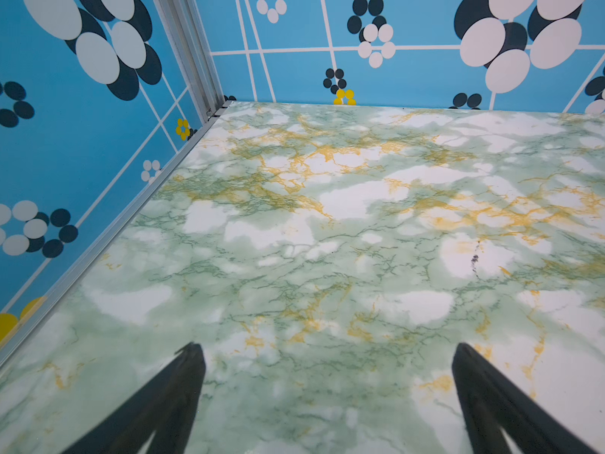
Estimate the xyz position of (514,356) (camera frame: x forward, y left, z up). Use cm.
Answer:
(15.4, -13.5, -7.7)

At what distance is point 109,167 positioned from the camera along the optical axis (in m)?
0.325

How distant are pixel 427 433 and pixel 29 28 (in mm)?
424

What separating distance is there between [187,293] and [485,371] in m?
0.199

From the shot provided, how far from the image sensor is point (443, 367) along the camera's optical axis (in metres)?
0.156

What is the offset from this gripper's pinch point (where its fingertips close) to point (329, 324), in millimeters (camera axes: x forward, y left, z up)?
(85, -11, -19)

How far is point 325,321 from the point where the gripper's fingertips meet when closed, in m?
0.089

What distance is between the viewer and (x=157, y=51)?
0.365 m

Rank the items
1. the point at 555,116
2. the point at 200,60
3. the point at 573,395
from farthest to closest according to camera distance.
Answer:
1. the point at 200,60
2. the point at 555,116
3. the point at 573,395

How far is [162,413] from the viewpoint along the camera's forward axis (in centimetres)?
8.2

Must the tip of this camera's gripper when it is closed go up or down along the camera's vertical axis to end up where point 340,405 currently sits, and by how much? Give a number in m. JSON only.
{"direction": "down", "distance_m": 0.052}

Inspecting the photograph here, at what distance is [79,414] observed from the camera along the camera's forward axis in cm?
17.1

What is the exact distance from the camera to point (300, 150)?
31.7 centimetres

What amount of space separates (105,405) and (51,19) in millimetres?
318

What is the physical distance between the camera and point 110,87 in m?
0.313

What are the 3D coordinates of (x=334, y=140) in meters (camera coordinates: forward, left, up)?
(0.324, -0.044, 0.107)

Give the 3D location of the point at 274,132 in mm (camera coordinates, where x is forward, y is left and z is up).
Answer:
(350, 36, 123)

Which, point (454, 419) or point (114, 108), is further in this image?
point (114, 108)

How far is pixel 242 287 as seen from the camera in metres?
0.209

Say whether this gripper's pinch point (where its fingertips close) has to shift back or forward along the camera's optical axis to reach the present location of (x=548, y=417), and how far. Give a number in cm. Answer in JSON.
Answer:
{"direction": "back", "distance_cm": 3.6}

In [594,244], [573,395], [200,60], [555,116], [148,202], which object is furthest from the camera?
[200,60]

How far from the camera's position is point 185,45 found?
39.0cm

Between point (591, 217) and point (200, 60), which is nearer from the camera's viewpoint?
point (591, 217)

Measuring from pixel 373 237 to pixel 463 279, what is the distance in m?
0.076

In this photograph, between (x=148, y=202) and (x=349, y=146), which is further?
(x=349, y=146)

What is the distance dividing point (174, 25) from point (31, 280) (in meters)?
0.342
